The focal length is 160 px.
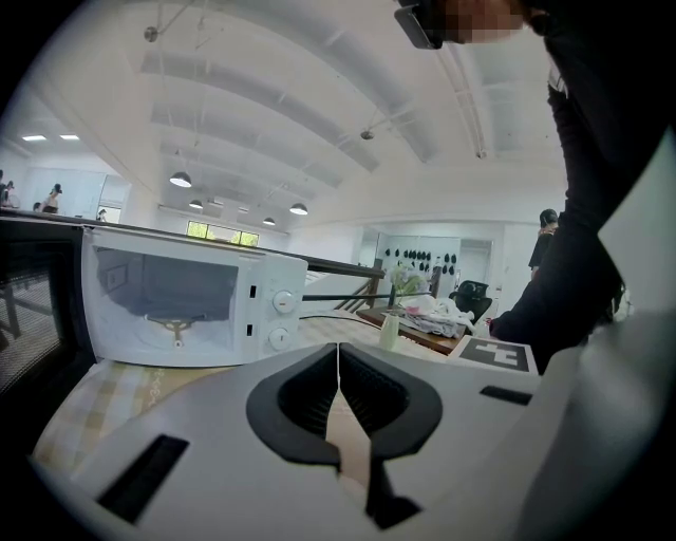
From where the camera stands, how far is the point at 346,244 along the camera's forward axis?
4.567m

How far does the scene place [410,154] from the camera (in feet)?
9.008

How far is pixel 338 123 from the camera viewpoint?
2441 mm

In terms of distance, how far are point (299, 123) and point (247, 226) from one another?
4.217m

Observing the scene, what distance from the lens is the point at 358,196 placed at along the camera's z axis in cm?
404.5

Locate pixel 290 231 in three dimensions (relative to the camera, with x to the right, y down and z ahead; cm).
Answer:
(-180.3, -140.2, 603.4)

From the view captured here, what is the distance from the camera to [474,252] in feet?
11.895

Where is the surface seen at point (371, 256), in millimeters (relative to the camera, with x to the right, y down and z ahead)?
(1138, -391, 5297)

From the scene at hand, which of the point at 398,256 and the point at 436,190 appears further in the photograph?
the point at 398,256

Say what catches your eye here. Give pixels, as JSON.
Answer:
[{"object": "high white ribbed ceiling", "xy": [264, 116]}, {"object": "white microwave oven", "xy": [186, 302]}]

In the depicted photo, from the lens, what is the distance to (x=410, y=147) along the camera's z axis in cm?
243.9

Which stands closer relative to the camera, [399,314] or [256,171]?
[399,314]

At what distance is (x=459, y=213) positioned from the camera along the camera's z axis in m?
2.396

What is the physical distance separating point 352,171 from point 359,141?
3.496 feet

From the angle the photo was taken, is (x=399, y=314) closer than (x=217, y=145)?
Yes

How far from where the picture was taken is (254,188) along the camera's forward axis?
15.422ft

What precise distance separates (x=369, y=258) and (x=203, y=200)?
6260 millimetres

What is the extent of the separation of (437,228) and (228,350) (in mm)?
4645
